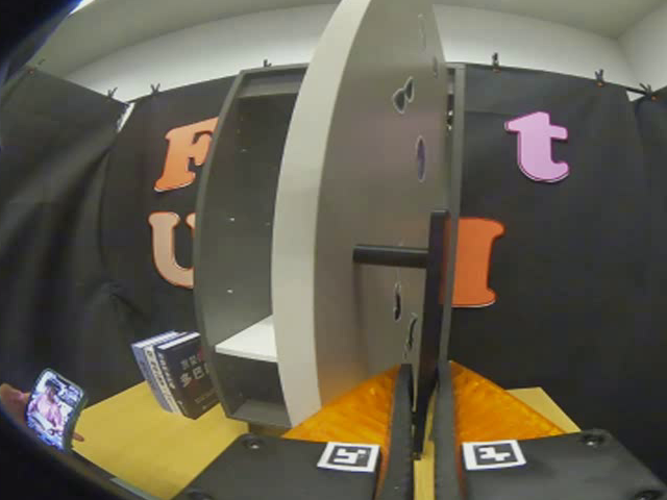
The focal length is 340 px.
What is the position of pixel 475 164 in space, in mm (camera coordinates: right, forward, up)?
(403, 903, 293)

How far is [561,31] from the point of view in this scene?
51.48 inches

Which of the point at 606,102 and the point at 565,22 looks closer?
the point at 606,102

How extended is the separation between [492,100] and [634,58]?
5.054 feet

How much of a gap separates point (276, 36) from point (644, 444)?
8.786 feet

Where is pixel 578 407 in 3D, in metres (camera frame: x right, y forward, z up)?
(0.745, 0.774, -0.605)

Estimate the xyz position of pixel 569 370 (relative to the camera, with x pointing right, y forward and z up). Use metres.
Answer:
(0.691, 0.795, -0.436)

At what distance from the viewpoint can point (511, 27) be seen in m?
1.379

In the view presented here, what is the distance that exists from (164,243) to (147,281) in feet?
0.633

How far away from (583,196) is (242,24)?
2089mm

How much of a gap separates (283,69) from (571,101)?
36.09 inches

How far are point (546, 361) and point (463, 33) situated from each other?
1.890m

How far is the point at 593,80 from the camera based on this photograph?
80.5 cm

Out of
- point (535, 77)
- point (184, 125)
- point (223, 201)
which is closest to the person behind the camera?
point (223, 201)

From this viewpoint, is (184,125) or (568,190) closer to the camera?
(568,190)

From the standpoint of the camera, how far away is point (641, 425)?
2.019 ft

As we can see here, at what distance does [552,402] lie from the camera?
0.750 m

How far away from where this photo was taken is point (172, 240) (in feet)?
3.744

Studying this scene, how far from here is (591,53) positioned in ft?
4.181

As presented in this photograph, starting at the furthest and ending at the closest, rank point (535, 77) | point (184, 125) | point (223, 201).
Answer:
point (184, 125)
point (535, 77)
point (223, 201)

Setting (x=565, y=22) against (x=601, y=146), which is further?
(x=565, y=22)

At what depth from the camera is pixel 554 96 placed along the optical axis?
843mm

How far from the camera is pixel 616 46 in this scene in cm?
122.8
